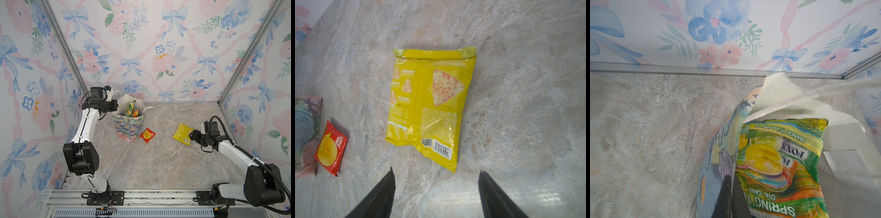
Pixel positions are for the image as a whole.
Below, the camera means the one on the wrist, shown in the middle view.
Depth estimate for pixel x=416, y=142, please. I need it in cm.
About 18.4 centimetres.
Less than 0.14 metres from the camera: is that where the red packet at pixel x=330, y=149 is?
No.
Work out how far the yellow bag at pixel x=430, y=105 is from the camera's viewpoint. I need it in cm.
About 16.0 centimetres.
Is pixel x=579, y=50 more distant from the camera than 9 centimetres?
Yes.
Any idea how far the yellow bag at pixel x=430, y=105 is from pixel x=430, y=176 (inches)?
About 4.2 inches.
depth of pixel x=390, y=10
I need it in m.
About 0.233 metres.
